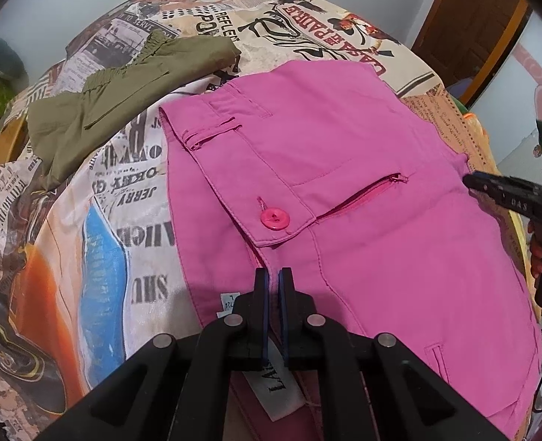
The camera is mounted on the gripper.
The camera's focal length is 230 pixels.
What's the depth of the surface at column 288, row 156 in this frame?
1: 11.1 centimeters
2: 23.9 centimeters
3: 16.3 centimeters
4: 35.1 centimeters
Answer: 3
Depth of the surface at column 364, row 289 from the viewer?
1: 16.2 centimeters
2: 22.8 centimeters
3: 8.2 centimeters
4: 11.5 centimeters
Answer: 4
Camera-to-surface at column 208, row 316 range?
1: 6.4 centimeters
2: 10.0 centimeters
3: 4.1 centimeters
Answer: 2
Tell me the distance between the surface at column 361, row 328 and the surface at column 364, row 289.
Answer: 2.3 centimeters
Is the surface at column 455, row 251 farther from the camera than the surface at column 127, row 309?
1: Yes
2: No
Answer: 1
